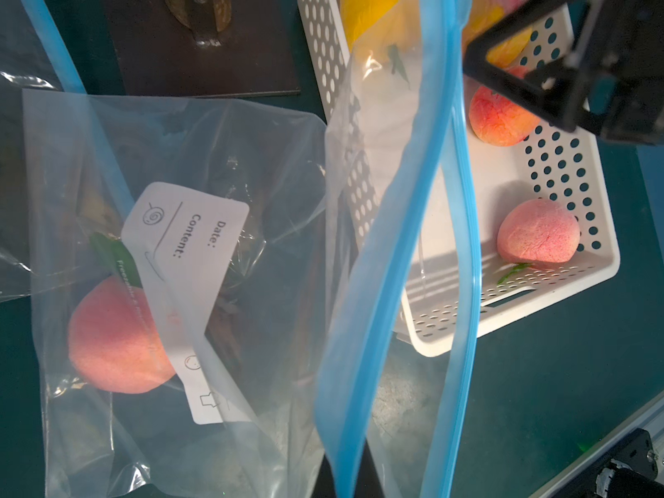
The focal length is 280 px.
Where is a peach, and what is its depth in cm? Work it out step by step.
Location: (119, 336)
Edge pixels: (92, 289), (133, 393)
Apparent size = sqrt((133 - 92)^2 + (393 - 289)^2) = 112 px
True size ≈ 7.6 cm
Depth = focal length * true size / apparent size = 280 * 7.6 / 112 = 19.0 cm
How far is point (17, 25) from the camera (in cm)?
19.4
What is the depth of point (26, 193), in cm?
19.0
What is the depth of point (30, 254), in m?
0.190
